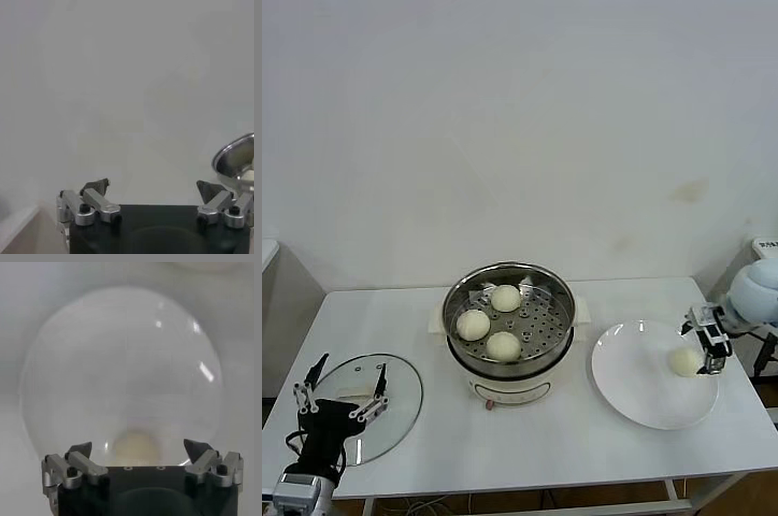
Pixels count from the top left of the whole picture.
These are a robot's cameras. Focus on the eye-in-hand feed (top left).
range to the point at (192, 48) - 0.638 metres
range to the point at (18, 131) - 0.708 metres
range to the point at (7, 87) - 0.696 metres
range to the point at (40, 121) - 0.700 metres
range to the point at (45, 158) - 0.712 metres
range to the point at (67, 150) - 0.704 metres
